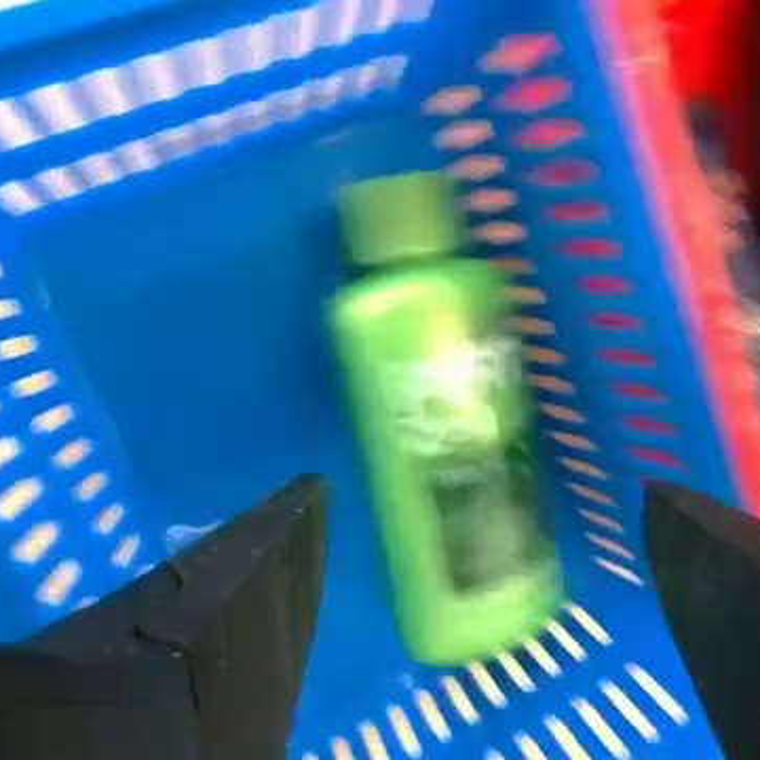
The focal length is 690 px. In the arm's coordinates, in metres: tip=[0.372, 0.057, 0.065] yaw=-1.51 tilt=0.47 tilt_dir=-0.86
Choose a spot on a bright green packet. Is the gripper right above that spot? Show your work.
Bright green packet: pixel (442, 486)
Where the gripper would land: (438, 480)
Offset right in the picture ≈ 0.001 m
Offset up in the picture ≈ -0.002 m
Picture right, in the arm's axes = (cos(yaw), sin(yaw)) = (cos(-1.51), sin(-1.51)) = (0.061, -0.998)
Picture up, in the arm's axes = (-sin(yaw), cos(yaw)) = (0.998, 0.061)
Move = offset right * picture right + offset up * picture up = 0.001 * (0.061, -0.998) + (-0.002) * (0.998, 0.061) = (-0.002, -0.001) m
Target = tip + move = (0.372, 0.057) + (-0.002, -0.001) = (0.370, 0.056) m
Length of the move = sqrt((-0.002)^2 + (-0.001)^2) = 0.002 m
Lined up (within 0.02 m)? 0.002 < 0.02, so yes
